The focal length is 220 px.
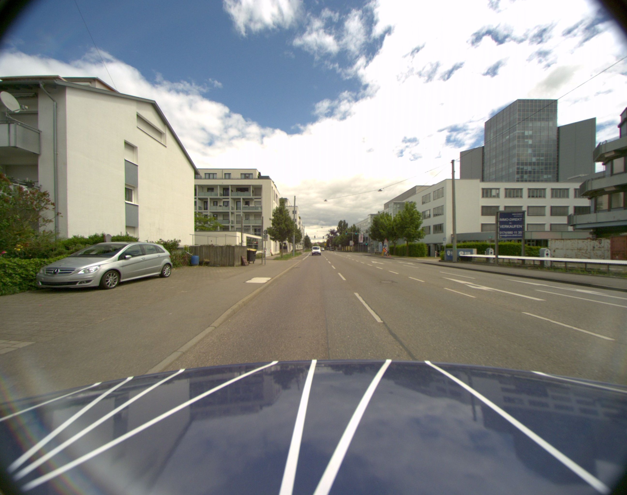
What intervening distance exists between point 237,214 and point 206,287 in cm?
4161

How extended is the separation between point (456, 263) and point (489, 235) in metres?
17.7

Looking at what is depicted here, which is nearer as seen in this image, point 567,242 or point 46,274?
point 46,274

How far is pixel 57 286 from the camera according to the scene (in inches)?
248

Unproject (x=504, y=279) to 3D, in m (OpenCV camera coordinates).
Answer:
(9.62, 1.48, 11.16)

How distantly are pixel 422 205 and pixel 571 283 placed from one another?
47.5 m

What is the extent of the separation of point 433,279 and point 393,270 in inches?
155

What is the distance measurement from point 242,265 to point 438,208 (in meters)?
46.4

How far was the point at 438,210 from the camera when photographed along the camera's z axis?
4839 cm

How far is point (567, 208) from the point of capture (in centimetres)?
4614

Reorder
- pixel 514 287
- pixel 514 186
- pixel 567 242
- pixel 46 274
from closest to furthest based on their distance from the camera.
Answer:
pixel 46 274 → pixel 514 287 → pixel 567 242 → pixel 514 186

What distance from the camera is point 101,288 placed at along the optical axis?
270 inches

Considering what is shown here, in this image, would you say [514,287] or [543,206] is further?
[543,206]

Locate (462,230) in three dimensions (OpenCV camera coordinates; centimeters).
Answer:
(2926, -375, 4353)

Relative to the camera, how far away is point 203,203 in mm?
46970

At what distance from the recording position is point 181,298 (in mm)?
6795

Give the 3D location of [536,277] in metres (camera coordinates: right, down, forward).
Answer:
(11.28, 1.42, 11.19)

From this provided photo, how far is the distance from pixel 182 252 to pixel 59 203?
6.27 meters

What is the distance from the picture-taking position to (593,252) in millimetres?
21695

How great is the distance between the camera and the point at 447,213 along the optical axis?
43.5m

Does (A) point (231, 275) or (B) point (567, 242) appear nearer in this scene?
(A) point (231, 275)

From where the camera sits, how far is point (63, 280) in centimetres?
634

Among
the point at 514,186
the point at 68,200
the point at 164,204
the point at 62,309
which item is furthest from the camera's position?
the point at 514,186
